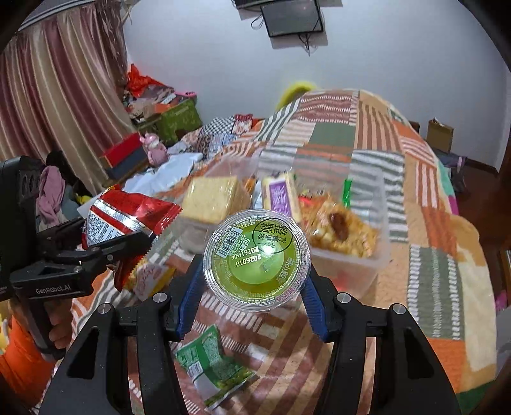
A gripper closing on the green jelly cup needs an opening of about 5.7 centimeters.
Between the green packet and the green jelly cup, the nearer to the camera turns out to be the green jelly cup.
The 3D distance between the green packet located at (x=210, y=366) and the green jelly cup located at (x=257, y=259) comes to 11.5 centimeters.
